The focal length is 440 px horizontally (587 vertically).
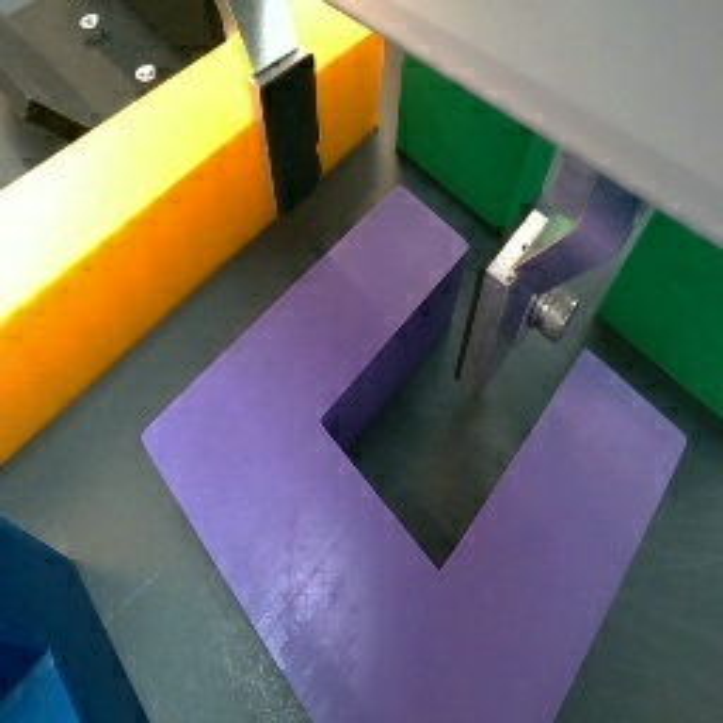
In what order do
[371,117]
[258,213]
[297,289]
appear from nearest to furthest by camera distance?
[297,289] → [258,213] → [371,117]

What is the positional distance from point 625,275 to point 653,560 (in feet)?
0.228

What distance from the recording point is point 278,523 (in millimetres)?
103

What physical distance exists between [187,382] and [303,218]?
2.75 inches

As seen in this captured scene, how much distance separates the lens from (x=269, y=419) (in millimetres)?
114

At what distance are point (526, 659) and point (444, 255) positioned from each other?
0.279 feet

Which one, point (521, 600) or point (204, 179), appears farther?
point (204, 179)

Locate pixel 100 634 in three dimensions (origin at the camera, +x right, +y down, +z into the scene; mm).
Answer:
(-67, 54, 115)

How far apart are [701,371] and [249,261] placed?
163mm

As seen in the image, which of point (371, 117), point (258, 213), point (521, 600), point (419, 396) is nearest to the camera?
point (521, 600)

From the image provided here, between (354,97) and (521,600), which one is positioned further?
(354,97)

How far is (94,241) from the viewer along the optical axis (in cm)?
12.9

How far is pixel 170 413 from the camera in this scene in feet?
0.374

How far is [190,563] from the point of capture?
0.128 meters

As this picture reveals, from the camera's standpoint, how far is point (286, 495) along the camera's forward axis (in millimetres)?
105

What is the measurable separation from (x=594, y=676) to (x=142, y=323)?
0.533 feet

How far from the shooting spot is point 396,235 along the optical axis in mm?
140

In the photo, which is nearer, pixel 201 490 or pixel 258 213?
pixel 201 490

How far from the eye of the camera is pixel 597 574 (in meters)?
0.099

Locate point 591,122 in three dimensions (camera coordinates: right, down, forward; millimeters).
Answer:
(32, -24, 59)

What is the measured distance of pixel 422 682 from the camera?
90 millimetres

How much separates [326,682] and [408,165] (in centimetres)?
16.1

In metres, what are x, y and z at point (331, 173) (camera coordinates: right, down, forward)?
(-0.010, -0.062, 0.195)
